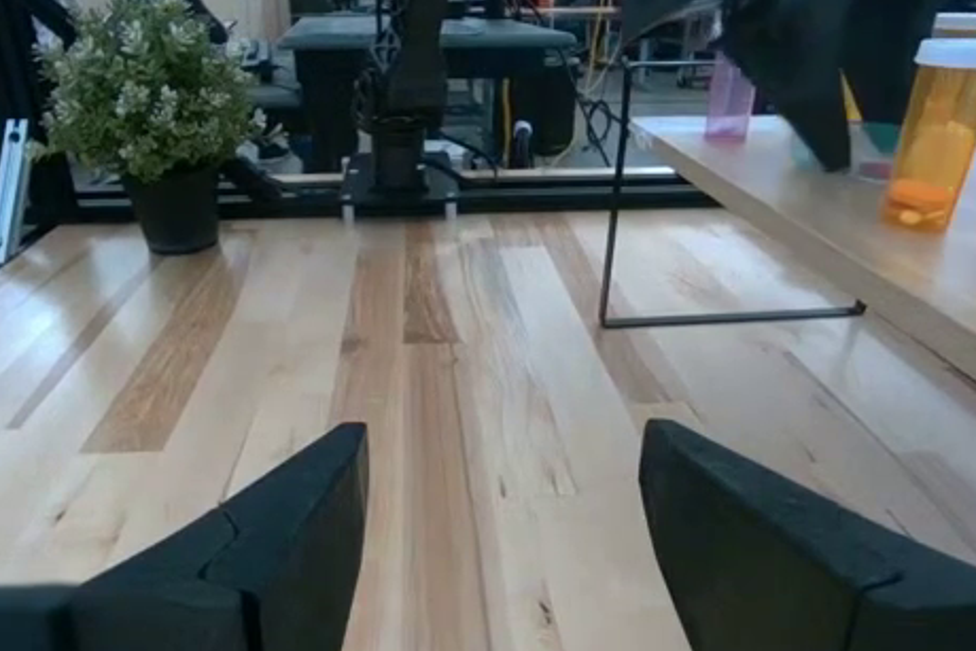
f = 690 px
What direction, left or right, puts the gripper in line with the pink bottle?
right
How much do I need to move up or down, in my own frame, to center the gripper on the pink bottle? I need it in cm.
up: 4.1 cm
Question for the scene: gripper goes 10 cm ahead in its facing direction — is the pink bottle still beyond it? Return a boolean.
true
